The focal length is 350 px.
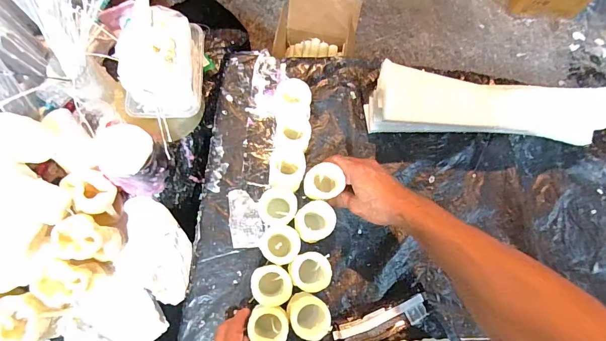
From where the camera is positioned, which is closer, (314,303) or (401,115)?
(314,303)

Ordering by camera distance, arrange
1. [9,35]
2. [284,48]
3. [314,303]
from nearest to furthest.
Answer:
[314,303] < [9,35] < [284,48]

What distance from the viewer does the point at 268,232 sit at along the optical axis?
50.5 cm

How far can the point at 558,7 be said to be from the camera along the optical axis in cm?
162.6

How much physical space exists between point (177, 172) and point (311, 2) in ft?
3.066

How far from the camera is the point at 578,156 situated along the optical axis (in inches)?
25.11

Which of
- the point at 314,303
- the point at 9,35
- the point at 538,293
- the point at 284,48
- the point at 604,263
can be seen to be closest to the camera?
the point at 538,293

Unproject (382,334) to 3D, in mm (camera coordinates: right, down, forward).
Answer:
(122, 252, 546)

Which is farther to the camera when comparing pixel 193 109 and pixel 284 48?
pixel 284 48

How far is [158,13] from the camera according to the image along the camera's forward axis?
53.2cm

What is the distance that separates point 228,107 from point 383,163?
11.84 inches

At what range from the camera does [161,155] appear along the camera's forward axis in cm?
54.3

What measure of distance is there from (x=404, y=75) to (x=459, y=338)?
1.409 feet

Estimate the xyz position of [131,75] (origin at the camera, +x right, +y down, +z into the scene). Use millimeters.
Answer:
(-255, -141, 527)

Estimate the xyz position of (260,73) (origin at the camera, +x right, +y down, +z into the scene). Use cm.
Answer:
(-8.0, -18.5, 67.2)

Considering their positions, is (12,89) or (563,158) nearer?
(12,89)

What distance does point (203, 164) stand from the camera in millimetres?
665

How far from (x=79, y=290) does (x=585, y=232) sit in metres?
0.807

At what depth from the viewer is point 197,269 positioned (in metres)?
0.580

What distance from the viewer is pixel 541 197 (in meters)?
0.631

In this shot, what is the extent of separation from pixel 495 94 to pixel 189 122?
52.6cm

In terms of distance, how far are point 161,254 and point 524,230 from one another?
23.74 inches

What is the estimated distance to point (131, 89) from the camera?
21.36 inches
